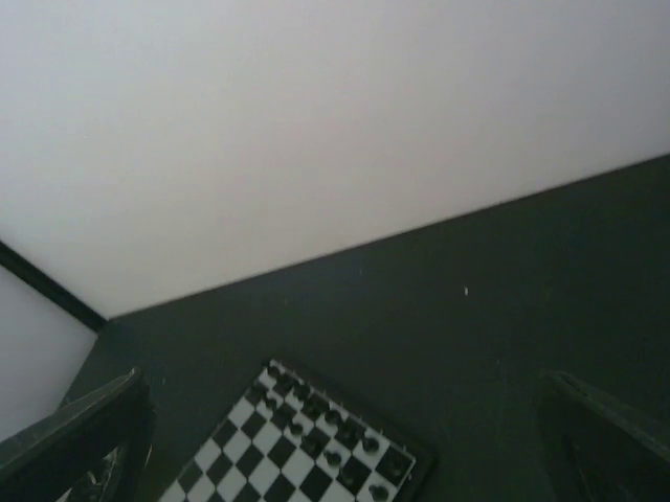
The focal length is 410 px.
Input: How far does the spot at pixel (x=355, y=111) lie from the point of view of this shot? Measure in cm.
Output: 56.1 centimeters
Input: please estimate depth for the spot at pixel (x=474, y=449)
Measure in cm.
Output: 40.4 centimeters
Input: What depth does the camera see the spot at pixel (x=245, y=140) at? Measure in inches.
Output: 23.9 inches
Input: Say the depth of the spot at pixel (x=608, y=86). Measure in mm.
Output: 507 millimeters
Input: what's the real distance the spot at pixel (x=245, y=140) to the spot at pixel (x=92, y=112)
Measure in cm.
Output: 22.8 centimeters
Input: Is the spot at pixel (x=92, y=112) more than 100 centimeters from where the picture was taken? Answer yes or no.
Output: no
